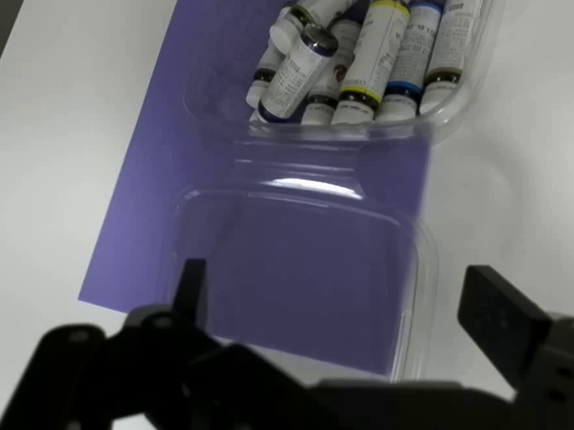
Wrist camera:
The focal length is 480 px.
Q: the lid at (318, 274) broader than 20 centimetres
[A] No [B] Yes
A: A
